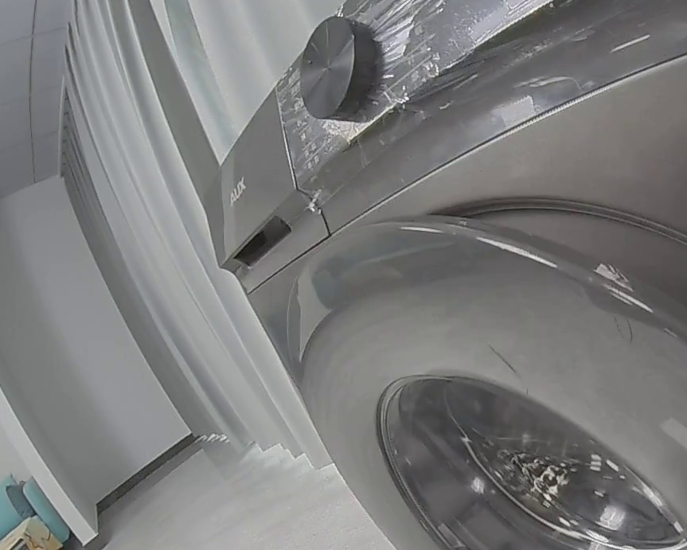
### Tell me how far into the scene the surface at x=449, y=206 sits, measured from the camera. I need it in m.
~0.22 metres

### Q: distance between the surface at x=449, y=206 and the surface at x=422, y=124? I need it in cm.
~5 centimetres

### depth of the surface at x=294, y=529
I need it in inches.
~53 inches

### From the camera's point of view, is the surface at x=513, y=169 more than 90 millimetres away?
yep

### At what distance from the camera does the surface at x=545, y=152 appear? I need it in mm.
~171 millimetres

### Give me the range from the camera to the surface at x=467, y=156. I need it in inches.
~8 inches

